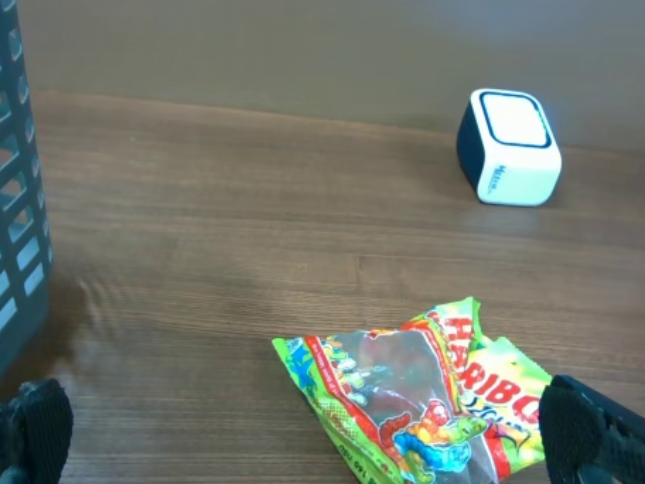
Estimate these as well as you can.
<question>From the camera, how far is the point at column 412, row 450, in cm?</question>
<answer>About 24.2 centimetres</answer>
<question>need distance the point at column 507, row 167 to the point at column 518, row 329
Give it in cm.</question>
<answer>About 18.9 centimetres</answer>
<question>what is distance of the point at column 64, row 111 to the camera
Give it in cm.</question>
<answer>About 55.0 centimetres</answer>
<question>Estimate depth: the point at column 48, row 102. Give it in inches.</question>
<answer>About 22.0 inches</answer>
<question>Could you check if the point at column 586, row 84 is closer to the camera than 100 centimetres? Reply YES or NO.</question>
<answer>YES</answer>
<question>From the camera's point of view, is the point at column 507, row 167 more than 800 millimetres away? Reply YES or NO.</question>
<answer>NO</answer>
